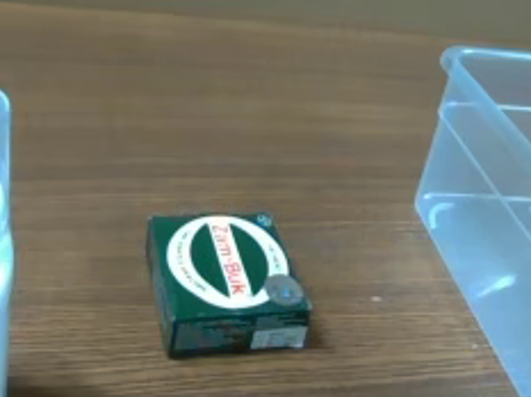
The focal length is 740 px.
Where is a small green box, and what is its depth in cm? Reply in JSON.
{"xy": [233, 304], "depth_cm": 31.6}
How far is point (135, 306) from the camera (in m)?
0.335
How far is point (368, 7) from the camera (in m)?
0.653
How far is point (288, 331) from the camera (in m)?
0.323
